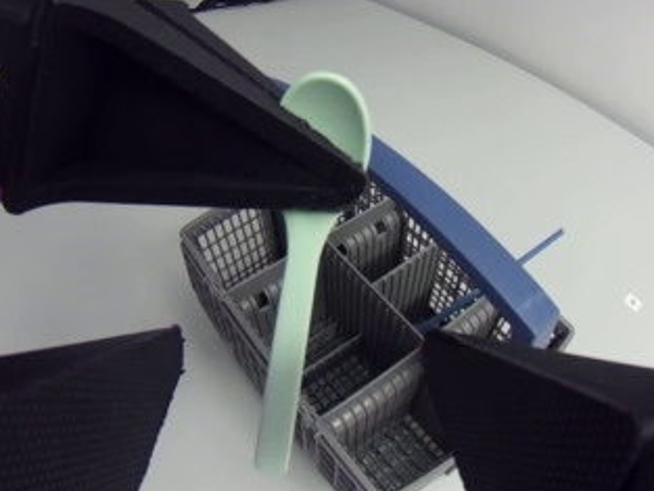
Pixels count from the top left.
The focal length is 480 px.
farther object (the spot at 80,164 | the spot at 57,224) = spot at 57,224
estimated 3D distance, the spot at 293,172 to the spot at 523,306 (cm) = 9.7
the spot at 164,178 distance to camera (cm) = 11.0
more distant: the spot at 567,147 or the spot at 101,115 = spot at 567,147
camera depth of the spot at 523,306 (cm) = 15.9
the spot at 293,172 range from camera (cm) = 11.7
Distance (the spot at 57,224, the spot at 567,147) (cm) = 62.0
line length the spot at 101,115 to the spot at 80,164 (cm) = 1.3
